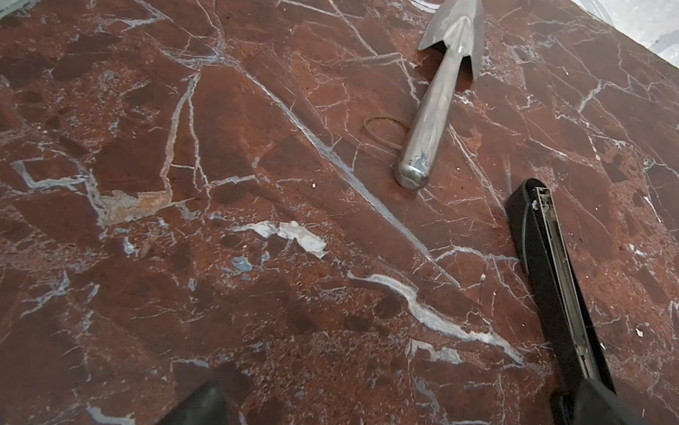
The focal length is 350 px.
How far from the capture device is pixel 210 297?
0.207m

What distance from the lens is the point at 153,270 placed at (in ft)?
0.684

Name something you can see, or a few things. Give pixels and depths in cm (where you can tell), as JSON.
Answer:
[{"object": "metal trowel", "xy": [442, 86], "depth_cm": 27.1}, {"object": "rubber band", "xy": [384, 131]}]

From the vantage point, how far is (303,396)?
0.638 feet

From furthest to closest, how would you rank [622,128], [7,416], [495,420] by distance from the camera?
1. [622,128]
2. [495,420]
3. [7,416]

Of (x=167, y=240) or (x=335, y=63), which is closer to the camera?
(x=167, y=240)

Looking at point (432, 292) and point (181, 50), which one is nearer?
point (432, 292)

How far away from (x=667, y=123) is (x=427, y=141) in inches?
14.26

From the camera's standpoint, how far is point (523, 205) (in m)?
0.249

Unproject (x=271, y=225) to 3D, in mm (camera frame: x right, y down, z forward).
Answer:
(-39, 7, 230)

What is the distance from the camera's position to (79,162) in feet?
0.741

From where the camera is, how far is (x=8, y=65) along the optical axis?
24.3 centimetres

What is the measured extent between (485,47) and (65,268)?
37.6 centimetres

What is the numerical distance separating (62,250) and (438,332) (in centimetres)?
20.7

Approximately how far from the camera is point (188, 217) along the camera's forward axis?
22.3 cm

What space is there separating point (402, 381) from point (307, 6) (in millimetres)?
294

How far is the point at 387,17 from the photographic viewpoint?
33.7 centimetres

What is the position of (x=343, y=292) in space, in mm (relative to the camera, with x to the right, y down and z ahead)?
(5, 45, 220)
